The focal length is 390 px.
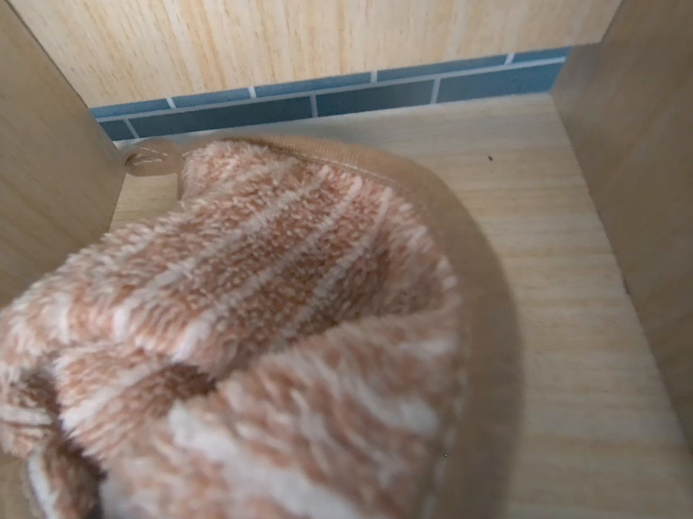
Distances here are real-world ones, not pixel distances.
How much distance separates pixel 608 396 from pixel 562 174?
0.217ft

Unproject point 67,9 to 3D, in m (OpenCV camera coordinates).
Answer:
(-0.082, -0.069, 0.098)

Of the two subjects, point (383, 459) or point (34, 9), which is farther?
point (34, 9)

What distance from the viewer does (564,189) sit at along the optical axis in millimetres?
146

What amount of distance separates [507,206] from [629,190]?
0.030 meters

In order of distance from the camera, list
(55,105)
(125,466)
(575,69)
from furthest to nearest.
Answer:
(575,69) > (55,105) > (125,466)

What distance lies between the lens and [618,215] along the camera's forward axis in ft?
0.440

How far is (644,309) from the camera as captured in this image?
0.129 metres

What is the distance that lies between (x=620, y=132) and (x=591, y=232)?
28 millimetres

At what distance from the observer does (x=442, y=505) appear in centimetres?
6.6

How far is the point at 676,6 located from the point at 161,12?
0.429 feet

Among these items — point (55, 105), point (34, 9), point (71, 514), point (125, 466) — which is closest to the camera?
point (125, 466)

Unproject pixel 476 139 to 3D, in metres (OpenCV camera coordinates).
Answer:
(0.046, -0.042, 0.157)

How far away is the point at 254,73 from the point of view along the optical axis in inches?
5.04

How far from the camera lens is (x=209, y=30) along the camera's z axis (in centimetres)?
11.2

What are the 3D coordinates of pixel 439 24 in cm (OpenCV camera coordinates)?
(2.6, -6.5, 12.2)

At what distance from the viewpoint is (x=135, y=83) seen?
0.406 ft

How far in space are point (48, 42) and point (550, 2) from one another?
150 millimetres

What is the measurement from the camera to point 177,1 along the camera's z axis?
10.3cm

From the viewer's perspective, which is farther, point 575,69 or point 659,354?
point 575,69

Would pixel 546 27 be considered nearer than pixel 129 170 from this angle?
Yes

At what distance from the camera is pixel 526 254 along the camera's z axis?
0.137m

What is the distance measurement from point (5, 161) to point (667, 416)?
196 millimetres
